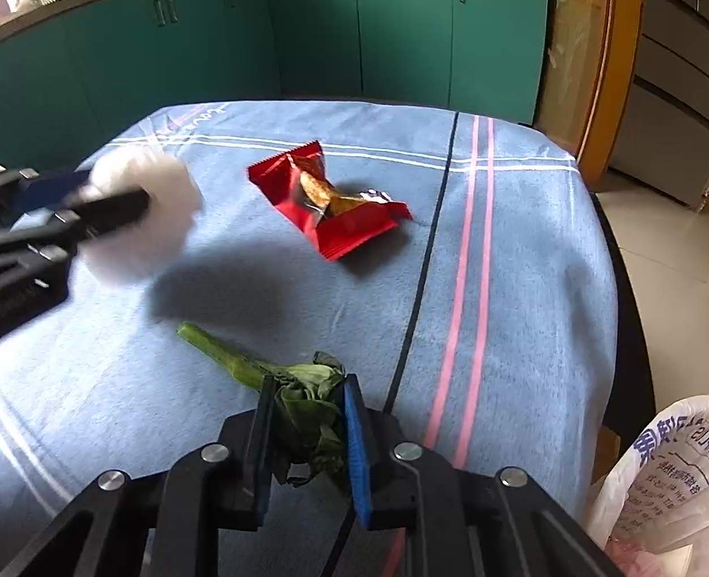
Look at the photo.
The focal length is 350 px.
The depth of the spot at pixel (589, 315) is 17 centimetres.
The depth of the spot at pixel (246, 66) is 123 centimetres.
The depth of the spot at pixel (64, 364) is 15 centimetres.
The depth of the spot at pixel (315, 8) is 122 centimetres.
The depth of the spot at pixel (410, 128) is 31 centimetres.
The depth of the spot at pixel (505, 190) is 23 centimetres.
